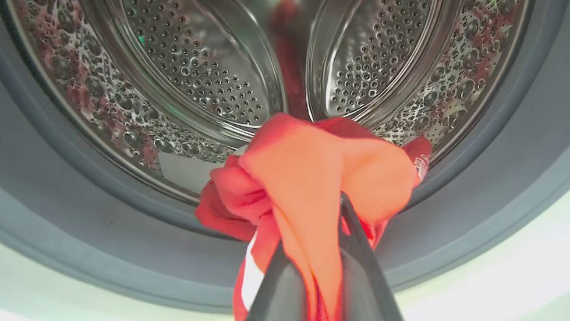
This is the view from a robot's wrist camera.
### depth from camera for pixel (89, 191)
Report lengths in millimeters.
Roughly 173 mm.

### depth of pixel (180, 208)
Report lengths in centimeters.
Roughly 20.9 cm.

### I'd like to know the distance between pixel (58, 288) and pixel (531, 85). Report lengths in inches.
Roughly 10.1 in.

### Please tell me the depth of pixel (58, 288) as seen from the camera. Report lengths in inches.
Roughly 6.1 in.

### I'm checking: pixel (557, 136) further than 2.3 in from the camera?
Yep.

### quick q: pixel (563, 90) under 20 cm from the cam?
Yep.

